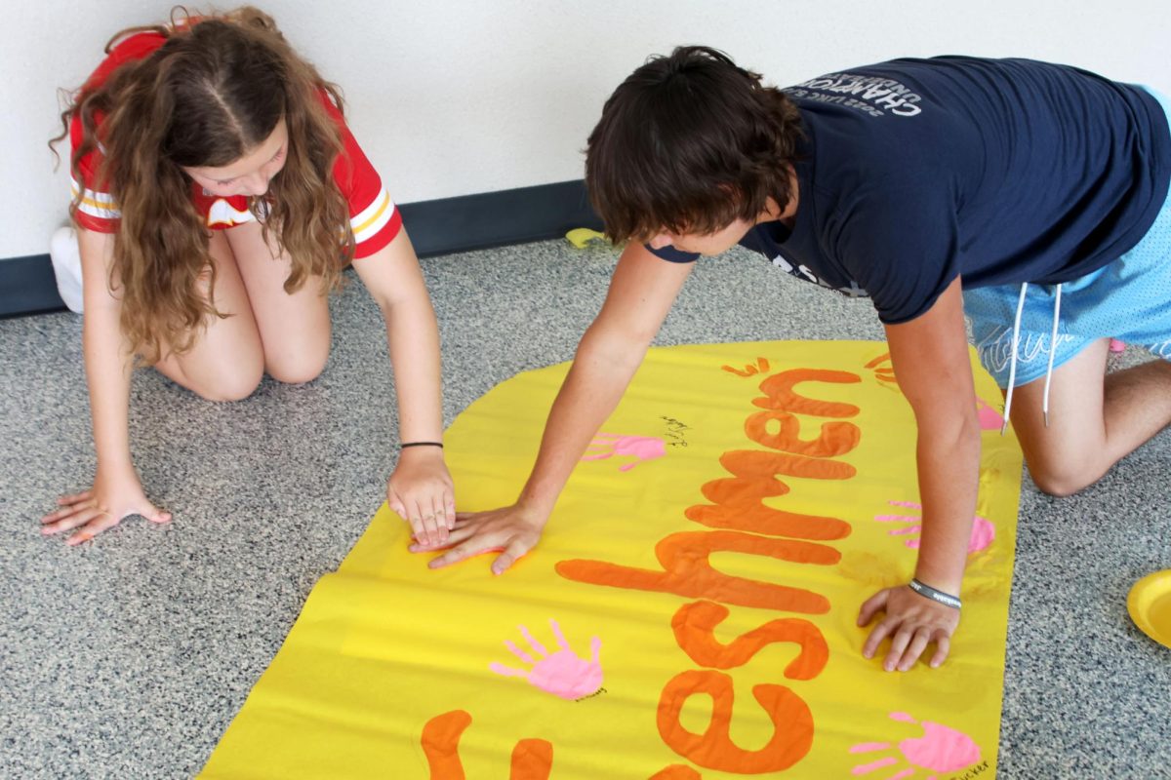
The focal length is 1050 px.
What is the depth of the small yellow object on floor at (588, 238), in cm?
206.2
